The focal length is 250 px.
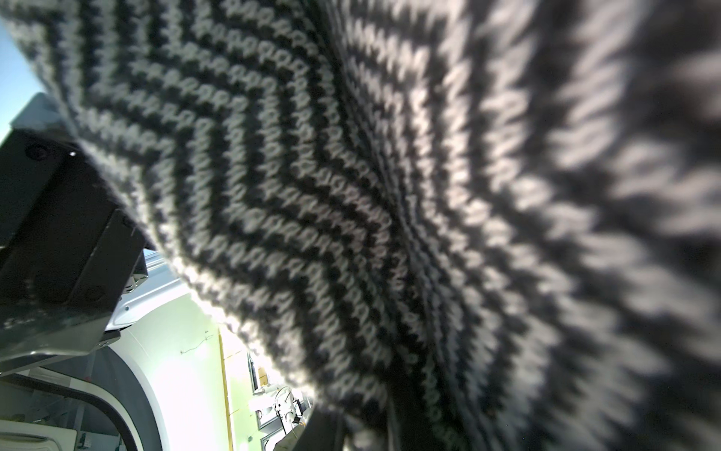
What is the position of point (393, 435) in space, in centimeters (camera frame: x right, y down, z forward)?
(0.8, 5.0, 6.2)

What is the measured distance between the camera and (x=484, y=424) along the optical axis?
6.5cm

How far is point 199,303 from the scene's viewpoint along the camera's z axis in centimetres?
7.3

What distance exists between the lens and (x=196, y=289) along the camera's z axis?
7.1 cm

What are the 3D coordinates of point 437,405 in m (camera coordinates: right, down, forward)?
(0.021, 0.047, 0.067)

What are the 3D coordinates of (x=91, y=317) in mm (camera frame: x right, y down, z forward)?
(-132, 47, 124)

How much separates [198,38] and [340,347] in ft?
0.279

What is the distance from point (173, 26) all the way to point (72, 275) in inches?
4.56

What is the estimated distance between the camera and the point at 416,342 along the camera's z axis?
3.42 inches

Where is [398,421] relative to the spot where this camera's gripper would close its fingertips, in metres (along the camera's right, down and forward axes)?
(0.005, -0.002, -0.031)

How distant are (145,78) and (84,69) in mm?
13

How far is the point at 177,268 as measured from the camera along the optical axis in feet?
0.227

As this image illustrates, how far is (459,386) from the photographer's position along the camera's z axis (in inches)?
2.89

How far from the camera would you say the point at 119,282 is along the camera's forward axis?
12.9 cm

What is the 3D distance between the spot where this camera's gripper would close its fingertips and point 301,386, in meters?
0.032

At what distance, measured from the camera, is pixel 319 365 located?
0.072 meters

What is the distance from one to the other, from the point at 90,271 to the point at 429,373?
15.1 cm

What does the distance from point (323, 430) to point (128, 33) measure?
96 millimetres

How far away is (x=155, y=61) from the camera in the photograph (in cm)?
6.0
